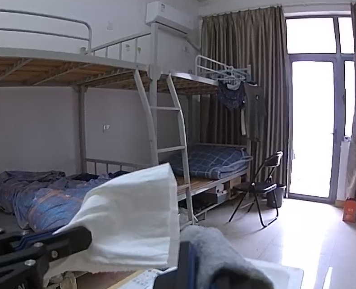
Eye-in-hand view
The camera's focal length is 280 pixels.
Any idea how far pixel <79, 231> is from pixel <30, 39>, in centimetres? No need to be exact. 259 cm
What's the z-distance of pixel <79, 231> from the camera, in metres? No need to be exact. 0.19 m
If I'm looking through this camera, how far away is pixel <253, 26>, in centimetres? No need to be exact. 363 cm
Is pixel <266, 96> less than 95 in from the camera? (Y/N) N
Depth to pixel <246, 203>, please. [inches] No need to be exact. 138 in
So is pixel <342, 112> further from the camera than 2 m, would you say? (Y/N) Y
